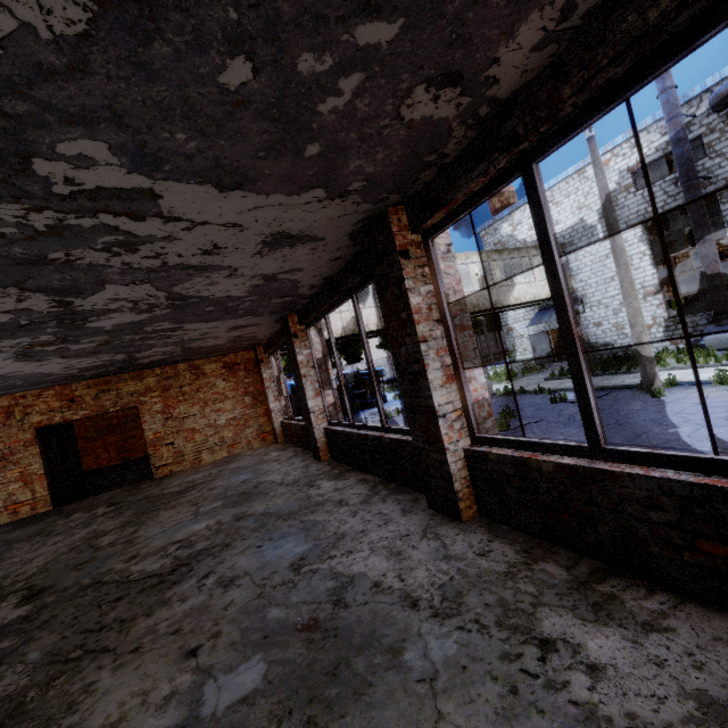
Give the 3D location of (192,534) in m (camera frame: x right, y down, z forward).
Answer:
(-2.40, 2.39, 5.11)

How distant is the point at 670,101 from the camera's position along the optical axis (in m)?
15.6

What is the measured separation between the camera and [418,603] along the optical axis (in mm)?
2564

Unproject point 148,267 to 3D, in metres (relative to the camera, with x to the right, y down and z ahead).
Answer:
(-2.19, -0.98, 3.70)

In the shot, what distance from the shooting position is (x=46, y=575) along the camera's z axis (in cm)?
488

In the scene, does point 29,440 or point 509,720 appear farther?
point 29,440

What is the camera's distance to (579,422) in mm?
10352

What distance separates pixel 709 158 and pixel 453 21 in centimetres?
2154

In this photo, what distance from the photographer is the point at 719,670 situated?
64.6 inches

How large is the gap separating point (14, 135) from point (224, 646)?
3.32 meters

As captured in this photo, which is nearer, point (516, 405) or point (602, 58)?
point (602, 58)

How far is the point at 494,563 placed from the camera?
2811 mm

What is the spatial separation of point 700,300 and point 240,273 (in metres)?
27.5

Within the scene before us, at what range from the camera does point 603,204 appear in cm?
1191

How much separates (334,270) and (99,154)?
3.47 metres

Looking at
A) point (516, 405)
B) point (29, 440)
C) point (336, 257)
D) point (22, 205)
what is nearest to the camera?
point (22, 205)

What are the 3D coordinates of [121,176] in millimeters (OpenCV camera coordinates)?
(-1508, -1162, 2260)

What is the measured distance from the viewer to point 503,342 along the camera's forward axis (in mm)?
50875

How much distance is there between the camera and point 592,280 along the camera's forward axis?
836 inches

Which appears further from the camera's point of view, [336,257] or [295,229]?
[336,257]

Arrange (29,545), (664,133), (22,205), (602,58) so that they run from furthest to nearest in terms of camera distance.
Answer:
(664,133)
(29,545)
(22,205)
(602,58)

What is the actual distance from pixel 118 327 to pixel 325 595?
16.5 feet

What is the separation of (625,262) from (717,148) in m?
9.68
